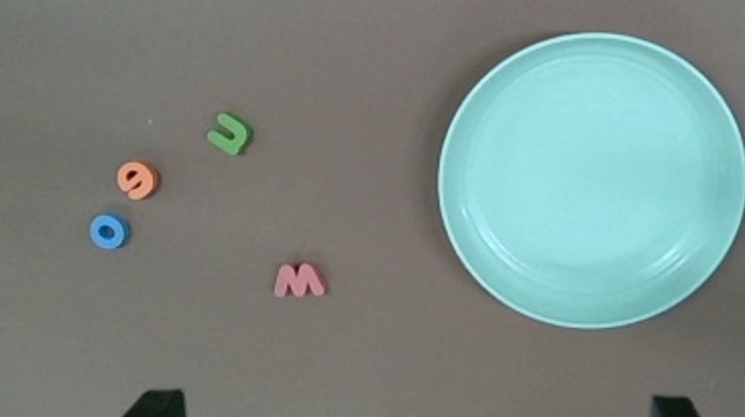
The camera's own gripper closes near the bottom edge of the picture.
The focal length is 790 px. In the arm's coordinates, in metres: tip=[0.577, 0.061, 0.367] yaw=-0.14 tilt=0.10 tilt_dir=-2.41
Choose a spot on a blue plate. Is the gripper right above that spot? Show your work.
Blue plate: at (591, 180)
Spot straight below the gripper: (488, 115)
Offset right in the image ≈ 0.068 m
Offset up in the image ≈ -0.045 m
Image right, in the arm's axes = (cos(yaw), sin(yaw)) = (cos(-0.14), sin(-0.14)) = (0.990, -0.140)
Image up, in the arm's axes = (-sin(yaw), cos(yaw)) = (0.140, 0.990)
Move = offset right × image right + offset up × image up = 0.068 × (0.990, -0.140) + (-0.045) × (0.140, 0.990) = (0.061, -0.054) m
Goal = tip + move = (0.577, 0.061) + (0.061, -0.054) = (0.638, 0.007) m
Length of the move = √(0.061² + (-0.054)²) = 0.081 m
Lined up (within 0.02 m)? 0.081 ≥ 0.02, so no
